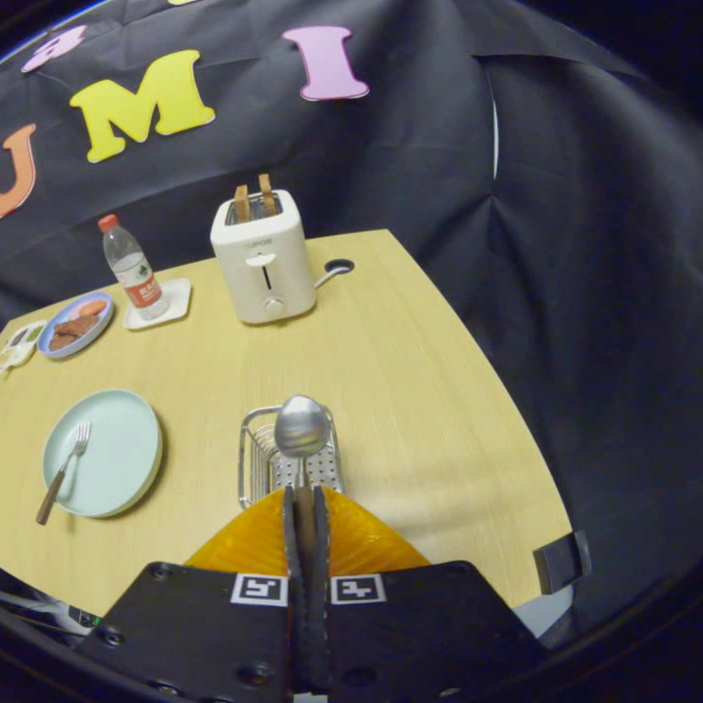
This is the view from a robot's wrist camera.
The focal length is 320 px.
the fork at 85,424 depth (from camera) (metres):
0.37
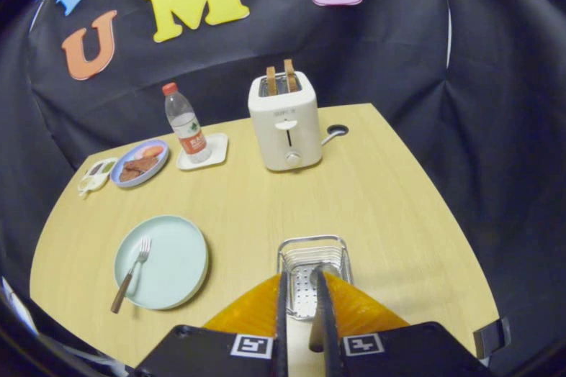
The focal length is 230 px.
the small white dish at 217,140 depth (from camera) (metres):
0.62
